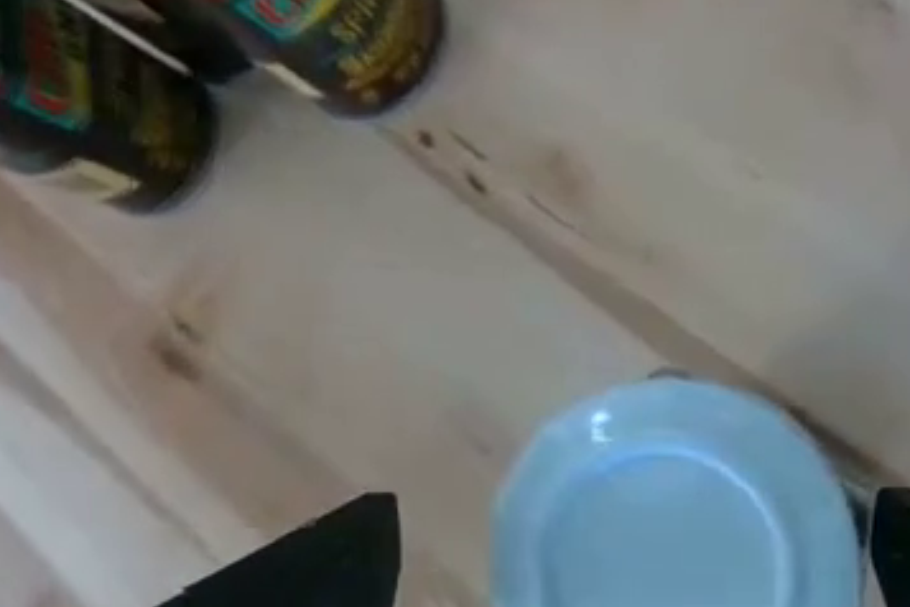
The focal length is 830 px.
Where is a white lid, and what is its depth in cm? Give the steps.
Position in the image: (676, 552)
Edges: (495, 572), (860, 572)
Span in pixels = 860 - 495 = 365 px
Real span ≈ 4.3 cm
Distance from the camera = focal length × real span / span in pixels = 830 × 4.3 / 365 = 9.8 cm
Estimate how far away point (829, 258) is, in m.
0.199
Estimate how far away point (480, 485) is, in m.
0.221
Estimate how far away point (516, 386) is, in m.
0.220
